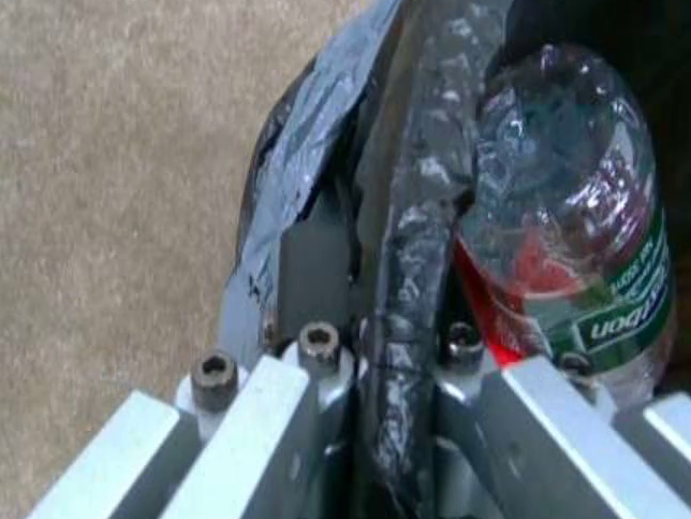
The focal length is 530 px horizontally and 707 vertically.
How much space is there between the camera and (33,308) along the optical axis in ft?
1.234

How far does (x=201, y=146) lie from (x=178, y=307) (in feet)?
0.363

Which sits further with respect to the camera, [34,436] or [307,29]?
[307,29]

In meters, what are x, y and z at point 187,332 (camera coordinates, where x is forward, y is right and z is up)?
(0.427, -0.131, -0.045)

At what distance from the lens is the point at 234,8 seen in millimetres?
499

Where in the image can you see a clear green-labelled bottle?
(583, 227)

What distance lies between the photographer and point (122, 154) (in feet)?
1.395

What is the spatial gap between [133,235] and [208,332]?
86mm

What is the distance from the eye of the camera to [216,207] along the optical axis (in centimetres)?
45.7

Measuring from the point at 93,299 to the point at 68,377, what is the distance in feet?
0.155

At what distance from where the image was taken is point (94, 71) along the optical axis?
0.425 metres

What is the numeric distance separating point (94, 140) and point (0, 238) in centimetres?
9.1

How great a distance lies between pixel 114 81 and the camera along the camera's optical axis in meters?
0.432

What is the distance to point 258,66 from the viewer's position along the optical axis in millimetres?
502

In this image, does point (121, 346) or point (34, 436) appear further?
point (121, 346)

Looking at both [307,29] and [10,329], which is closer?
[10,329]

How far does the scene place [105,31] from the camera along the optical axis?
434 mm

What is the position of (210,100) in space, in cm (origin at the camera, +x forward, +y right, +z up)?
(47.1, -12.4, 11.0)
